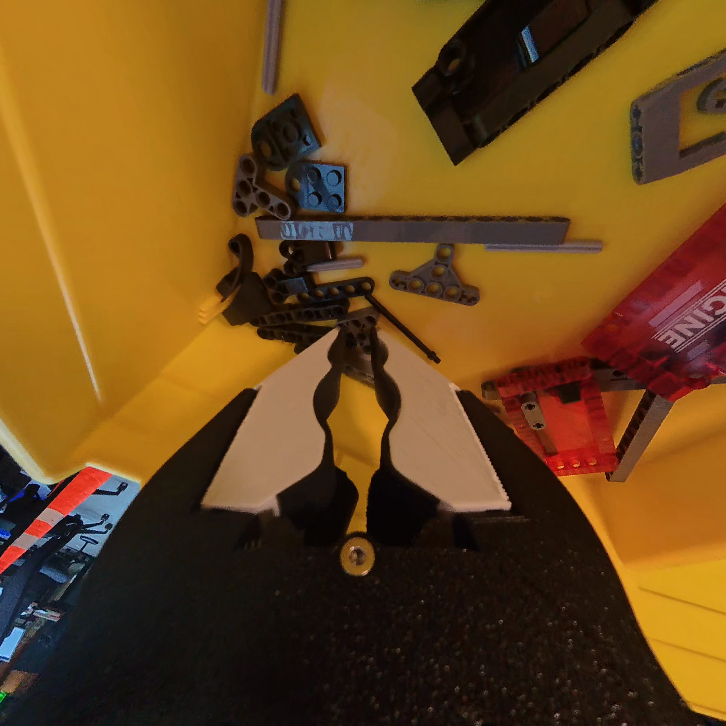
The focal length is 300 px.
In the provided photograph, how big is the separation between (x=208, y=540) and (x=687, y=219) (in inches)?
6.51

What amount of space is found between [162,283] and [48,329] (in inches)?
1.47

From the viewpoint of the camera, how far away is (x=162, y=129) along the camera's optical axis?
0.08 meters

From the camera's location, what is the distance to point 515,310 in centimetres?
13.5

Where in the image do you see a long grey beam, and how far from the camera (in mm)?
(412, 230), 115 mm

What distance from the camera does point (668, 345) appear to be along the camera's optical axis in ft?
0.37

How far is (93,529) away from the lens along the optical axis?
337.3 cm

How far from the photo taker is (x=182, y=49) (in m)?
0.07

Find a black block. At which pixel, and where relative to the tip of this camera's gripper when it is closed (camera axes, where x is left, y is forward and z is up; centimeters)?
[511, 67], offset (-4.1, -6.9, 6.7)

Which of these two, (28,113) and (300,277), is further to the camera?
(300,277)

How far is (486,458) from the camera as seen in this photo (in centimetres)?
7.5

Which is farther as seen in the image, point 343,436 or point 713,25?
point 343,436

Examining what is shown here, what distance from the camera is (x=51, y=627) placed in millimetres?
3576

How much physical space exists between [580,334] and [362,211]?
0.11 m

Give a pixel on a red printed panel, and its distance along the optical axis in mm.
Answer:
[675, 314], 108 mm

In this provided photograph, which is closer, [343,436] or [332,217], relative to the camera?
[332,217]

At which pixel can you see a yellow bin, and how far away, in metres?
(118,196), 0.076 metres

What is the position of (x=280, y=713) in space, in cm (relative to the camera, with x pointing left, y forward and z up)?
(1.0, 3.7, -4.3)

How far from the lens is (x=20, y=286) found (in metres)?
0.07

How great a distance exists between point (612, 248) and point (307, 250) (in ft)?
0.38

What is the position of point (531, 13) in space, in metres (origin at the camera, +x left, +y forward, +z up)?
(-0.042, 0.076, 0.088)
